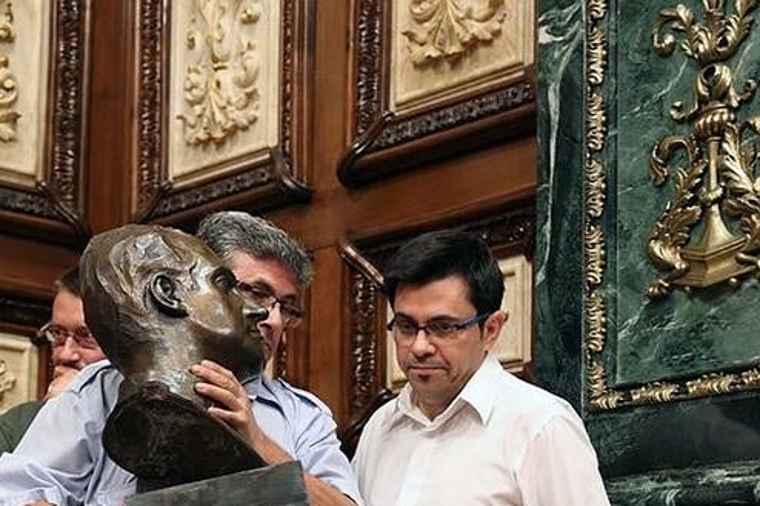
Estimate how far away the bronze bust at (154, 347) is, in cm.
227.7
